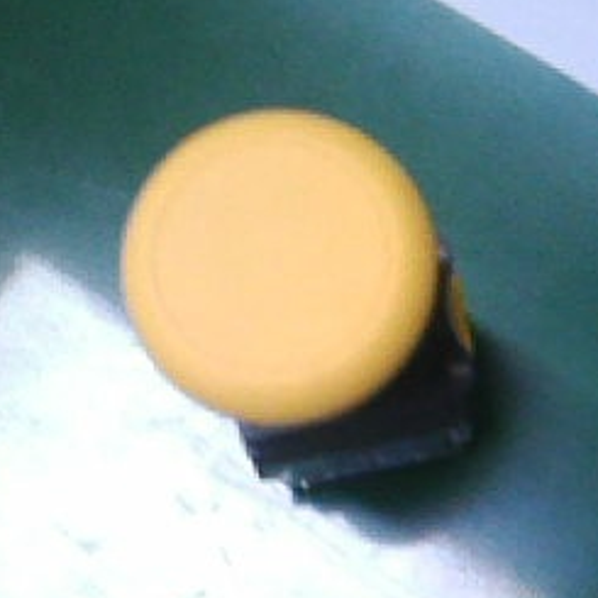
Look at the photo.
How far is the yellow button from me, looking through this camera? A rough figure will do.
141 millimeters.
Is the yellow button's width bigger than 17 millimeters? Yes or no?
Yes.
